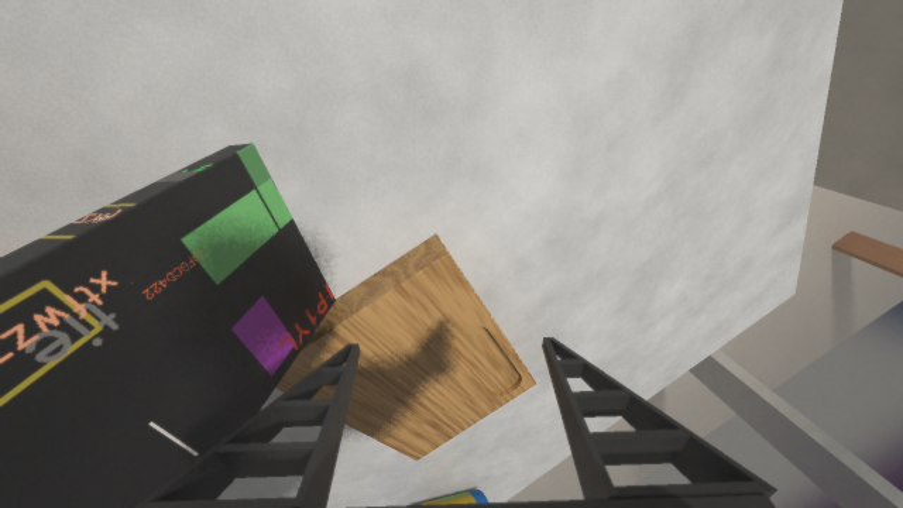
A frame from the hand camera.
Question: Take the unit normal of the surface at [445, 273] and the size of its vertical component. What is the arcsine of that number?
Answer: Approximately 90°.

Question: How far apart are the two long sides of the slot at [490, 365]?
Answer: Approximately 27 mm.

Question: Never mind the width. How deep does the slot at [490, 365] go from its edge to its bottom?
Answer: Approximately 4 mm.

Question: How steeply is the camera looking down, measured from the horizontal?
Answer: Approximately 52°.

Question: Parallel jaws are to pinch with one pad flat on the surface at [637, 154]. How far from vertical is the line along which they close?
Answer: Approximately 0°.

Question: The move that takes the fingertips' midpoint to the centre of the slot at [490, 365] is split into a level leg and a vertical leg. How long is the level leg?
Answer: Approximately 120 mm.

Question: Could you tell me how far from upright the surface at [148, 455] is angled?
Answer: Approximately 33°.

